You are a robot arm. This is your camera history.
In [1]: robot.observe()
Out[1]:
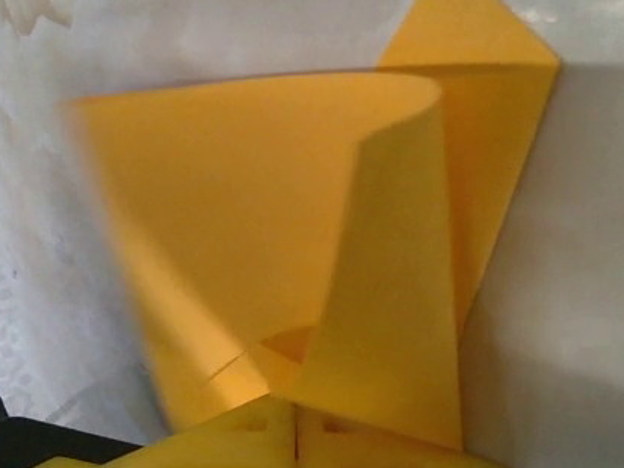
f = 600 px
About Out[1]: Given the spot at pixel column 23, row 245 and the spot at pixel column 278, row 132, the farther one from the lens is the spot at pixel column 23, row 245.
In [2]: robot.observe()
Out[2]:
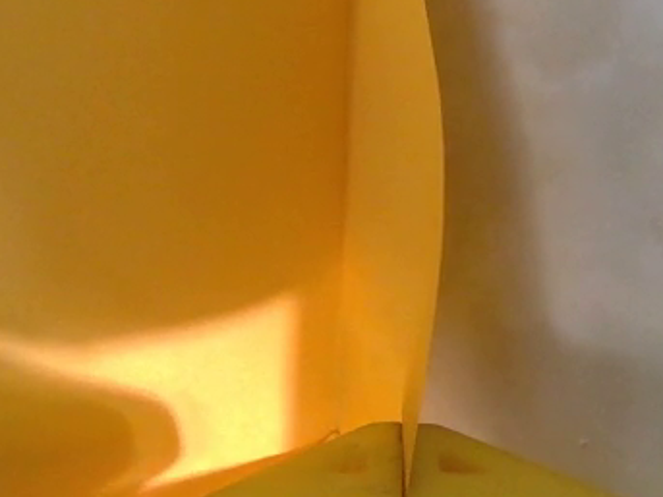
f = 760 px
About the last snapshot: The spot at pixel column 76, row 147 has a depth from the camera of 11 centimeters.
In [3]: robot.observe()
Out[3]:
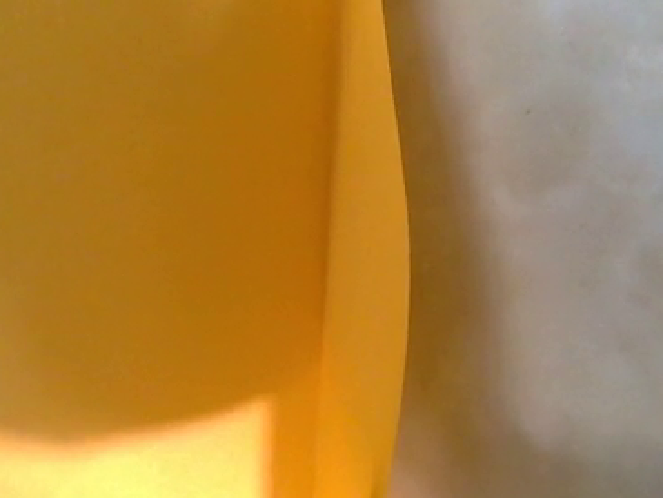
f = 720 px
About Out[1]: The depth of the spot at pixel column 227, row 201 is 9 centimeters.
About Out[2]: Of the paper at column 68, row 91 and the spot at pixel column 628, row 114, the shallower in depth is the spot at pixel column 628, row 114.
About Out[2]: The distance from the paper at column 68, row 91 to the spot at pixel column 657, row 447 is 9 centimeters.
